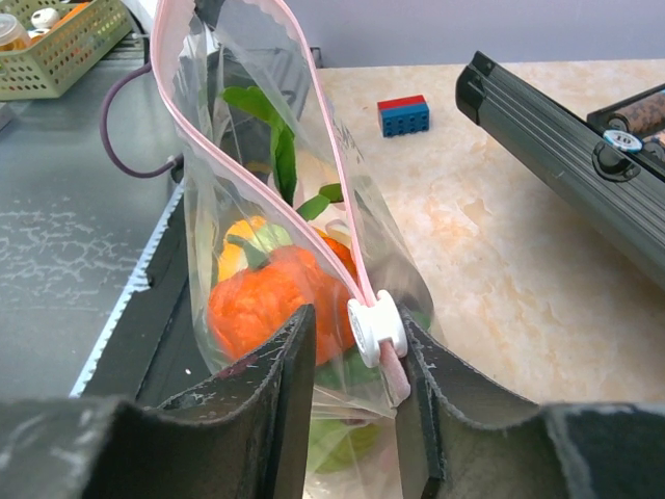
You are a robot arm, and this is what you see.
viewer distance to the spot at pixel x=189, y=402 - 3.0 inches.
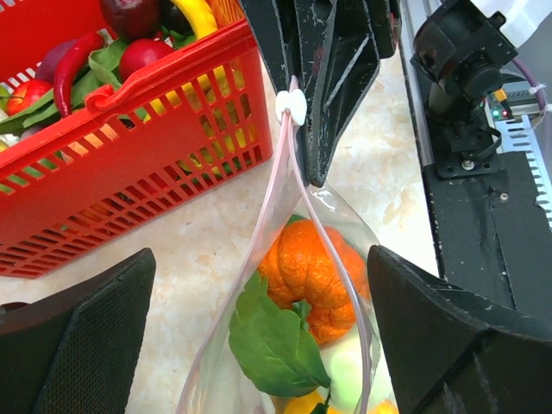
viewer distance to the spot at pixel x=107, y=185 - 15.2 inches.
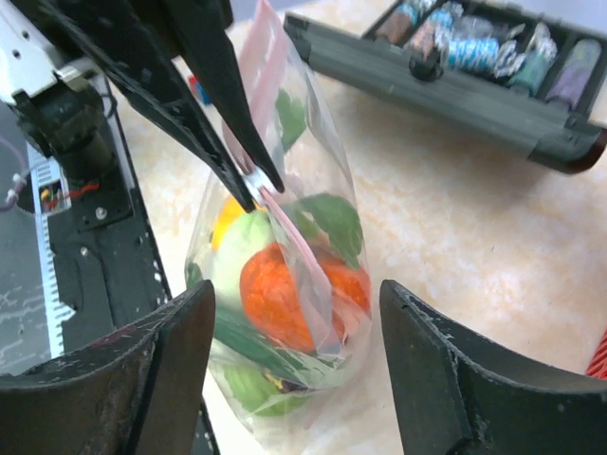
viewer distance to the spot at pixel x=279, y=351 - 9.4 inches.
